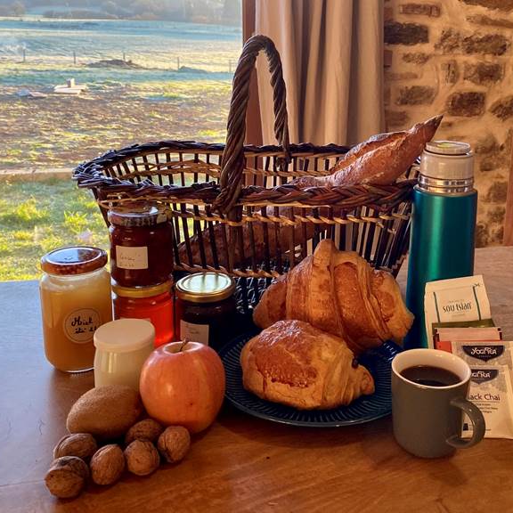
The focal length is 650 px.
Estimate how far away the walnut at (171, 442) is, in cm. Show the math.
Opposite edges: (173, 425), (173, 463)
True span: about 4.2 cm
Span in the image = 463 - 425 = 38 px
Depth = focal length * true span / span in the image = 650 * 4.2 / 38 = 71.8 cm
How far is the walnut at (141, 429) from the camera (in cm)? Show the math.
Opposite edges: (127, 432), (163, 429)
True span: about 4.0 cm
Span in the image = sqrt((163 - 127)^2 + (432 - 429)^2) = 36 px
Depth = focal length * true span / span in the image = 650 * 4.0 / 36 = 72.2 cm
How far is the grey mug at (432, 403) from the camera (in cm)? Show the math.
Opposite edges: (435, 349), (435, 458)
True span: about 12.1 cm
Span in the image = 458 - 349 = 109 px
Depth = focal length * true span / span in the image = 650 * 12.1 / 109 = 72.2 cm
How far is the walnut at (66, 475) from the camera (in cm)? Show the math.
Opposite edges: (43, 478), (89, 478)
True span: about 4.5 cm
Span in the image = 89 - 43 = 46 px
Depth = focal length * true span / span in the image = 650 * 4.5 / 46 = 63.6 cm
